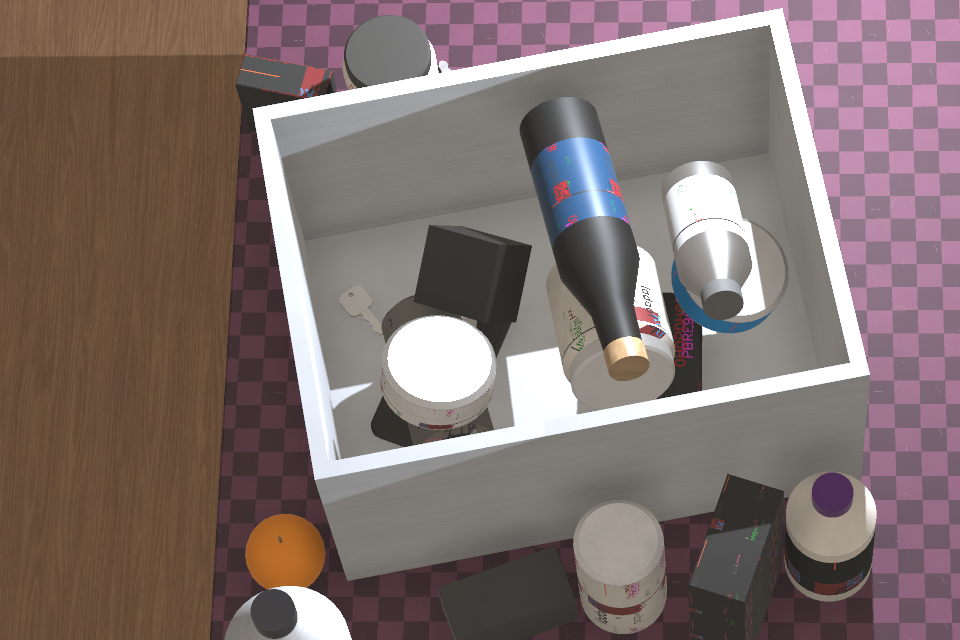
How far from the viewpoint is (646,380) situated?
2563 millimetres

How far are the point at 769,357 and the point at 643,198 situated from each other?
0.169 m

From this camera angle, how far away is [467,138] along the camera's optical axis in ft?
8.743

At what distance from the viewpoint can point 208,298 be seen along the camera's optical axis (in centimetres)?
353.3

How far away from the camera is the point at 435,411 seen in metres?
2.556

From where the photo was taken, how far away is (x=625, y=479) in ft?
8.438

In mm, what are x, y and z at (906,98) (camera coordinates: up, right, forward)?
(178, 342, 2795)

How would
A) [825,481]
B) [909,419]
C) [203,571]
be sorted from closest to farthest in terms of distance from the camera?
[825,481], [909,419], [203,571]

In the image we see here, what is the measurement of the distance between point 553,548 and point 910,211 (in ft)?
1.347

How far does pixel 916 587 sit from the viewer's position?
8.636ft

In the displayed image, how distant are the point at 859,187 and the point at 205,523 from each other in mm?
933

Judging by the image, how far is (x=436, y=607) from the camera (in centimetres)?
265.3

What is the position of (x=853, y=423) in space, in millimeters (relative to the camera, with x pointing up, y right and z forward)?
(-76, 273, 2549)

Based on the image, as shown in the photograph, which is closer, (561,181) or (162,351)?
(561,181)

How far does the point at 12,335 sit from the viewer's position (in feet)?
11.587

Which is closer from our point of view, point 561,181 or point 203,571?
point 561,181

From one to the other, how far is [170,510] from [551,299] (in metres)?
0.942
